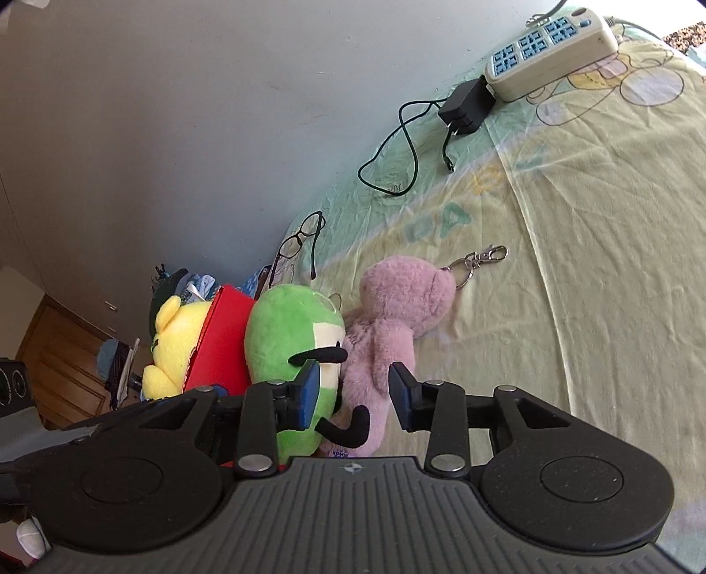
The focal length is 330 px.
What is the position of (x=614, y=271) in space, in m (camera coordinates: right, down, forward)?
(0.143, -0.008, 0.140)

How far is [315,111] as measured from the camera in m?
0.543

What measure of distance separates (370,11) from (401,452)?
1.841ft

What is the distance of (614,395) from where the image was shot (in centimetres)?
11.3

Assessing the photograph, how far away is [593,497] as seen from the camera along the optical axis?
3.7 centimetres

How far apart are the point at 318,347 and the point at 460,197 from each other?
0.627 feet

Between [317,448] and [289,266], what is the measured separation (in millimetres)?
422

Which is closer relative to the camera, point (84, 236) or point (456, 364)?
point (456, 364)

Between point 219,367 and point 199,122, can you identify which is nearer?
point 219,367

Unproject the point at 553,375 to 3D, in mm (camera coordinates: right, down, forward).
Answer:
(105, 47, 147)

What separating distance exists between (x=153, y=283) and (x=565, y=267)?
4.524ft

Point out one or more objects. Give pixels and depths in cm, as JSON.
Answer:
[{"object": "pink plush", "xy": [388, 327], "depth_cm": 21.5}, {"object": "bedsheet", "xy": [596, 265], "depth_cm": 15.3}]

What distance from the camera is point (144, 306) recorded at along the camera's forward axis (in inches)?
56.49

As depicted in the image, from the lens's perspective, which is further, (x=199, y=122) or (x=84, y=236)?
(x=84, y=236)

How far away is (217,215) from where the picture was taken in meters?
0.814

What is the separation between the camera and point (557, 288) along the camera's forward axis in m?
0.170

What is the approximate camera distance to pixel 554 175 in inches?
8.11

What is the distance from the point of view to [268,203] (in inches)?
29.65
